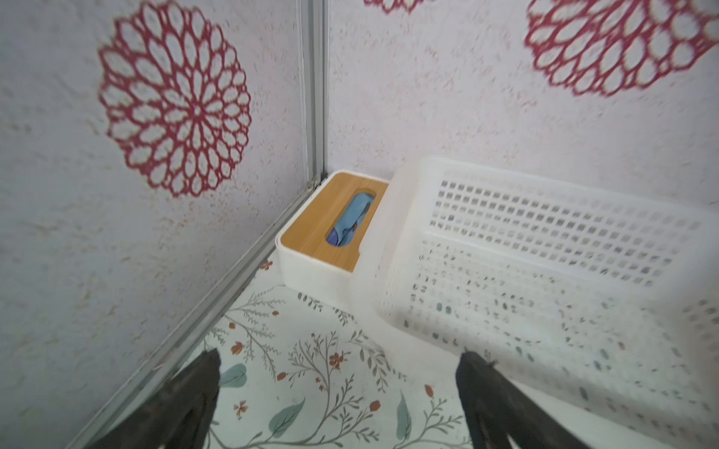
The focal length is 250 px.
From the white basket at [506, 176], how far is the lidded tissue box at [331, 218]?
[1] 46.5 cm [2] 67.8 cm [3] 21.8 cm [4] 31.8 cm
3
Need to know the nearer one: point [624, 148] or point [562, 333].
[1] point [624, 148] [2] point [562, 333]
2
What distance is the lidded tissue box at [331, 218] from the camera at?
[1] 29.9 cm [2] 14.5 cm [3] 7.0 cm [4] 3.4 cm
1
What's the camera depth reading for the white basket at [506, 176]?
[1] 64.9 cm [2] 30.5 cm
2
Looking at this photo, is point [437, 177] farther from the camera than point [372, 347]?
[1] Yes [2] No
1
